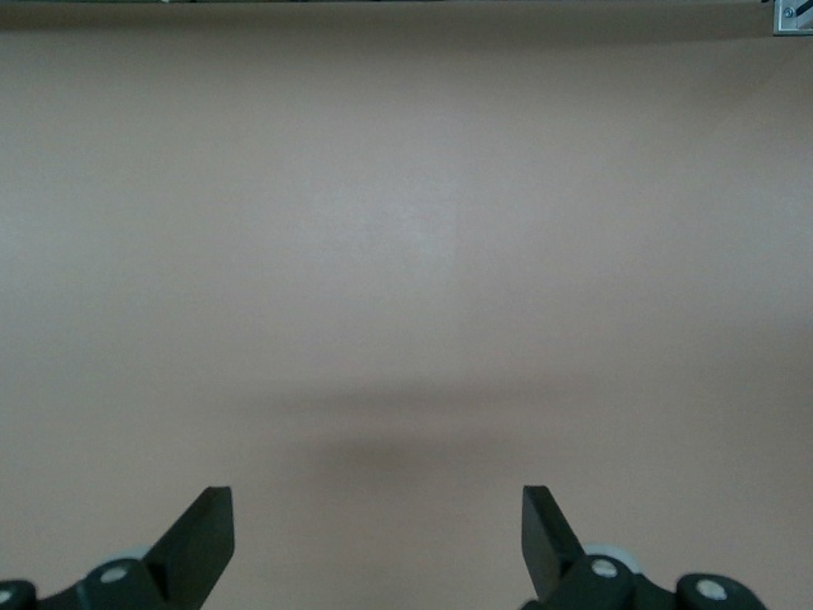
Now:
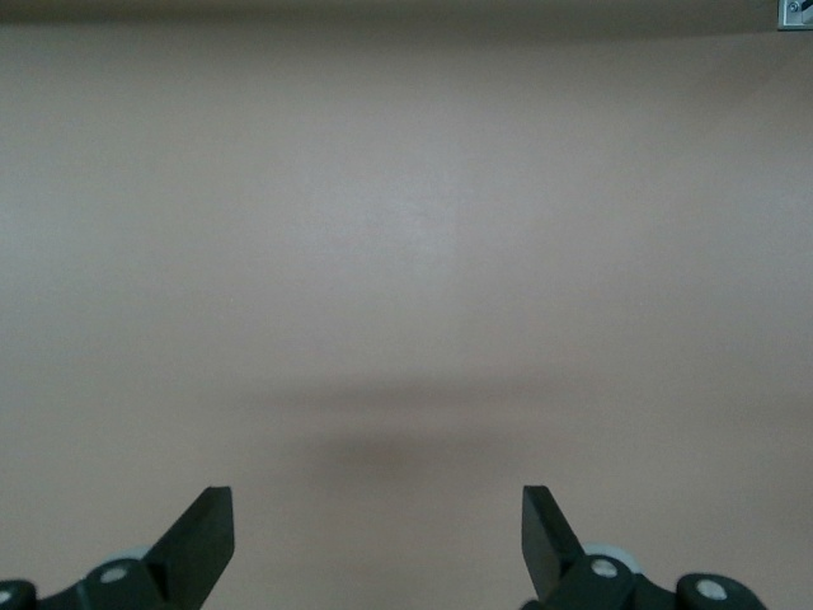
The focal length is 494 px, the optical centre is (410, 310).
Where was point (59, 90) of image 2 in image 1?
[63, 94]
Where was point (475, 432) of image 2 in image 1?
[475, 433]
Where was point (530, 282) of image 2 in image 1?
[529, 284]
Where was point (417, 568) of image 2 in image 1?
[417, 569]
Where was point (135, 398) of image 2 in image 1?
[136, 399]
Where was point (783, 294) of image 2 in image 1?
[780, 295]
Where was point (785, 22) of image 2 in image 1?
[780, 27]
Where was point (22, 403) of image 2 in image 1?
[24, 404]
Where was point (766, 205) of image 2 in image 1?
[763, 207]
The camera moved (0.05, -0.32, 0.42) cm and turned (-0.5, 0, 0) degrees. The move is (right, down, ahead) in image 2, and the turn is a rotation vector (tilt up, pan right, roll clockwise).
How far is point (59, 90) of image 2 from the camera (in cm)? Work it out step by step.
In image 1: (63, 94)
Lens distortion: small
Corrected for the turn = (63, 94) rotated by (0.5, 0, 0) degrees = (62, 89)
Shift in x = 62 - 59 = 3 px, too small to triangulate
Depth by eye ≈ 57.1 cm
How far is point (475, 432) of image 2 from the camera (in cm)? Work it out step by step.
In image 1: (475, 433)
Lens distortion: small
Corrected for the turn = (475, 433) rotated by (0.5, 0, 0) degrees = (475, 428)
Shift in y = 428 - 432 = -4 px, too small to triangulate
Depth by eye ≈ 58.8 cm
